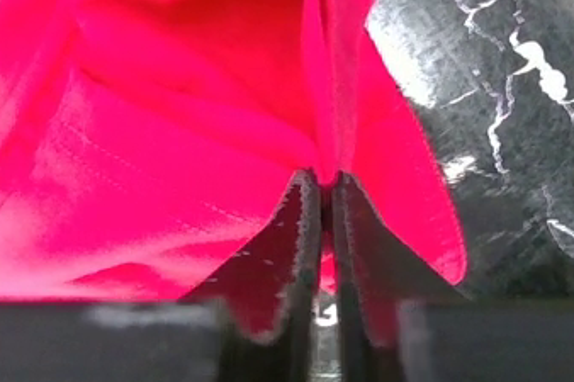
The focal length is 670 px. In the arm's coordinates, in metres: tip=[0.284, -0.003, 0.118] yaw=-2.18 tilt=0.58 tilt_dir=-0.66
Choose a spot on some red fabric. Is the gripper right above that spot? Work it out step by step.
Red fabric: pixel (68, 65)
Going straight down, the gripper lands at: (319, 71)
Gap right in the image ≈ -0.085 m
Gap up in the image ≈ 0.009 m
Image right, in the arm's axes = (cos(yaw), sin(yaw)) = (cos(-2.18), sin(-2.18)) = (-0.572, -0.820)
Image up, in the arm's axes = (-sin(yaw), cos(yaw)) = (0.820, -0.572)
Move = gap right × image right + gap up × image up = -0.085 × (-0.572, -0.820) + 0.009 × (0.820, -0.572) = (0.056, 0.065) m
Goal = tip + move = (0.284, -0.003) + (0.056, 0.065) = (0.340, 0.062) m
Length of the move = √(0.056² + 0.065²) = 0.086 m
Lined up (within 0.02 m)? 0.086 ≥ 0.02, so no
